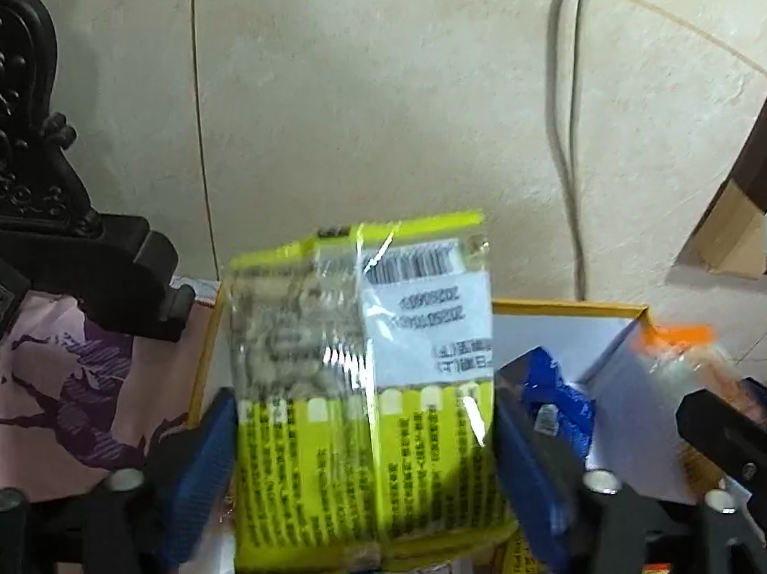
> How far is the yellow-rimmed white box @ (x=591, y=339) away from the lime-green plastic snack packet @ (x=359, y=332)? Roughly is fine.
About 11 in.
> Would the lime-green plastic snack packet make it through a 2 in-wide passage?
Nope.
